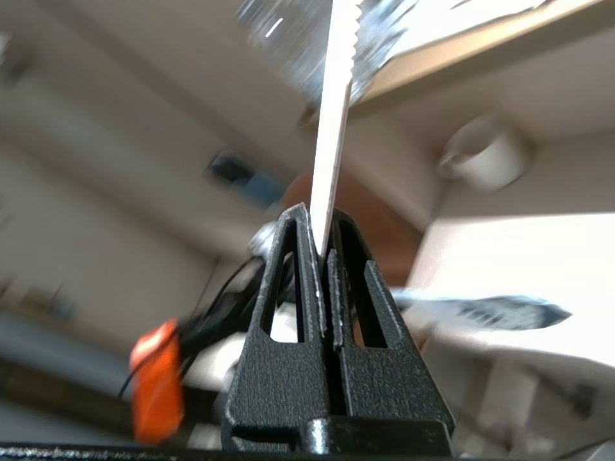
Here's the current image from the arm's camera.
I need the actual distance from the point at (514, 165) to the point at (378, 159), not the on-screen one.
Estimated: 22.7 cm.
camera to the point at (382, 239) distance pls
The point at (382, 239) sits about 80.9 cm away.
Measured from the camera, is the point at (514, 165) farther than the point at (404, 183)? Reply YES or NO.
NO
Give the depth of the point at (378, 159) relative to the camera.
Roughly 78.8 cm.
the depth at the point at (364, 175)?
Around 77.8 cm.
